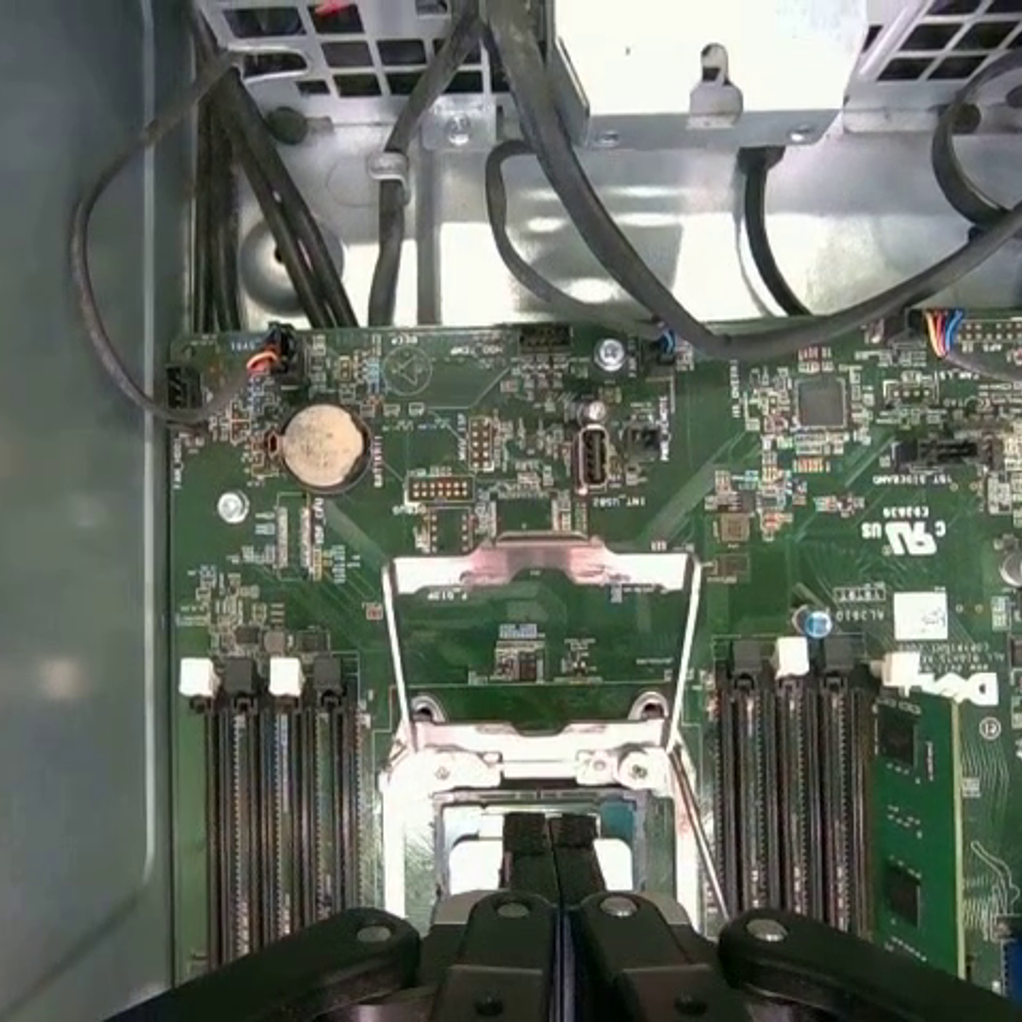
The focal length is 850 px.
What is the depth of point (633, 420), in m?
0.208
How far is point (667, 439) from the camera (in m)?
0.208
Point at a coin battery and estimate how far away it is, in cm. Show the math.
Position in the image: (326, 448)
Edges: (293, 415), (359, 478)
Size in pixels = √((359 - 293)² + (478 - 415)²) = 91 px
Actual size ≈ 2.3 cm
Distance = focal length × actual size / size in pixels = 850 × 2.3 / 91 = 21.5 cm
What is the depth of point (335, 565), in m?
0.209
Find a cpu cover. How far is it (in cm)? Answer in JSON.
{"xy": [488, 567], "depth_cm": 20.2}
